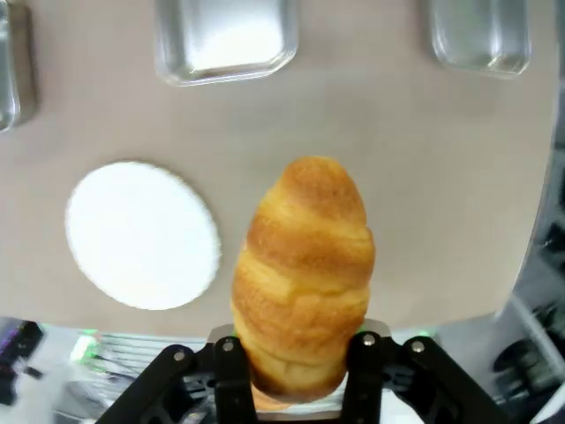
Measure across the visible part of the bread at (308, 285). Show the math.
True span: about 4.6 cm
Endpoints: (234, 274), (369, 294)
Apparent span = sqrt((369 - 234)^2 + (294 - 274)^2) = 136 px
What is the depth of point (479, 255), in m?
0.412
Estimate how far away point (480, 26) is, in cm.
27.5
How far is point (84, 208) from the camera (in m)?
0.374
